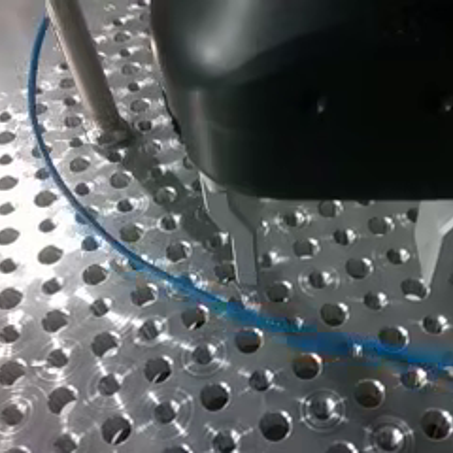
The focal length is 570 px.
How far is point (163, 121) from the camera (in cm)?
24.4
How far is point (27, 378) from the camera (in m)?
0.175
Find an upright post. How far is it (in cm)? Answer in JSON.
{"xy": [82, 65], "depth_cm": 20.9}
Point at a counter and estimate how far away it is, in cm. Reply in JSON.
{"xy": [8, 397], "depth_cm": 17.1}
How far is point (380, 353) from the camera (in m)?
0.175
